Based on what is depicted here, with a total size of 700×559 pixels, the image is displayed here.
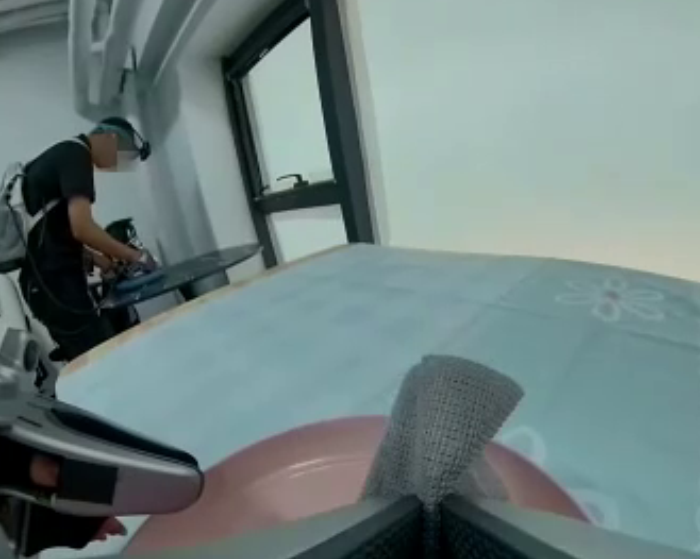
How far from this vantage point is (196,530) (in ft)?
0.527

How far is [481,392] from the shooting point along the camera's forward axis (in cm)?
10.2

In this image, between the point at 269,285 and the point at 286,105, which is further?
the point at 286,105

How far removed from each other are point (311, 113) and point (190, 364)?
1321 mm

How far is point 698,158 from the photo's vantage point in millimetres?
428

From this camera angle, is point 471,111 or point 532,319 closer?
point 532,319

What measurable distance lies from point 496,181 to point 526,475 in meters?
0.885

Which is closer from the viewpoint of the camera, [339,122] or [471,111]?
[471,111]

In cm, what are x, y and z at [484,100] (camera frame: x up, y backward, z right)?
(51.6, -81.4, 34.5)

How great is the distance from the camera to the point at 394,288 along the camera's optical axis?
523 millimetres

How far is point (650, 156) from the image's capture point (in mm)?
516

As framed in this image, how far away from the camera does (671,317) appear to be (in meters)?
0.256

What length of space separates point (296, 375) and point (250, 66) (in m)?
1.872

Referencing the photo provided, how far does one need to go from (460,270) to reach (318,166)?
1.159 metres

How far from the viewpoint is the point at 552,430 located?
7.07 inches

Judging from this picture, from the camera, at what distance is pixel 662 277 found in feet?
1.172

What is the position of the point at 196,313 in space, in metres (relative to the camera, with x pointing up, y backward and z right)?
(-0.059, -0.636, -0.304)
